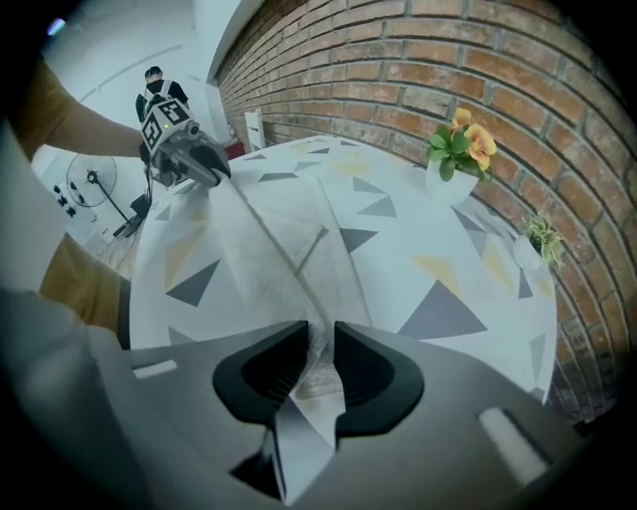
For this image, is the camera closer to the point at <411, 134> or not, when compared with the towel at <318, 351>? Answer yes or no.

no

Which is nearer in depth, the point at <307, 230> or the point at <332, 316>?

the point at <332, 316>

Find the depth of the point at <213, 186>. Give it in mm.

about 233 mm

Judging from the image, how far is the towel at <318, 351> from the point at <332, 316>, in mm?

about 32 mm

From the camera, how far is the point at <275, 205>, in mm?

about 212 mm

